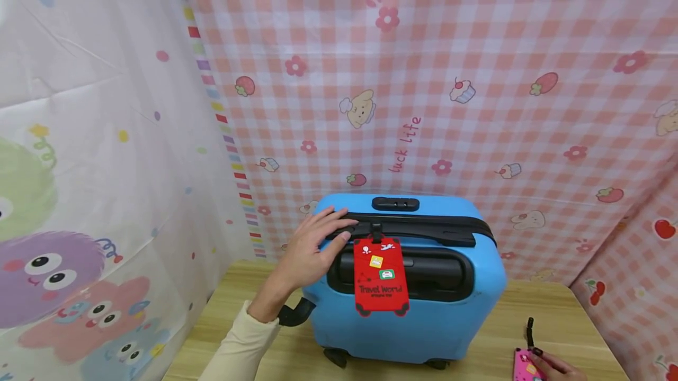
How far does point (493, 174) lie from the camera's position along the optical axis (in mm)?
545

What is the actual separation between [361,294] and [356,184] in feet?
1.058

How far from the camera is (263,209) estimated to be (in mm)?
696

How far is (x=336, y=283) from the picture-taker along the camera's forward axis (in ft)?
1.269

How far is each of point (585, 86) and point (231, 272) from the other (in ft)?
3.166

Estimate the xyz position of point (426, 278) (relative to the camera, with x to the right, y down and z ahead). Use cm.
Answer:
(11.5, 13.4, 36.0)

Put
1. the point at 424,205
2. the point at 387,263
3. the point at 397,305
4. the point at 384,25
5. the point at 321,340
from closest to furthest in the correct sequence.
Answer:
the point at 397,305 < the point at 387,263 < the point at 384,25 < the point at 424,205 < the point at 321,340

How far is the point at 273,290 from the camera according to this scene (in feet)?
1.119

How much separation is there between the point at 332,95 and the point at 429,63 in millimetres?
173

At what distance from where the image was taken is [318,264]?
353 mm

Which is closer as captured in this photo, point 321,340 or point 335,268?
point 335,268

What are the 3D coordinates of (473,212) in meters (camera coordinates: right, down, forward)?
(0.223, 0.041, 0.447)

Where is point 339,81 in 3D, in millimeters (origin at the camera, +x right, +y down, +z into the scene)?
(-4, -207, 452)

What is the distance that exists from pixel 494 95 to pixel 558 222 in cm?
37.6

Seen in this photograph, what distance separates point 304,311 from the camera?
390 millimetres

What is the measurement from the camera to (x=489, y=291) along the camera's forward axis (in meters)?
0.362

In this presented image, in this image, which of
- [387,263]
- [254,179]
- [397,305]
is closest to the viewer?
[397,305]

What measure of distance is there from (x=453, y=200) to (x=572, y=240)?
37.9cm

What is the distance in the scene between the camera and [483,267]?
1.182 ft

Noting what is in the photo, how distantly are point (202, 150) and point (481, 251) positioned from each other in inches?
23.67

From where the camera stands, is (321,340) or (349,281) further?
(321,340)

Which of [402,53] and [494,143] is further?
[494,143]

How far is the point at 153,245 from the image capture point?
49.9 cm
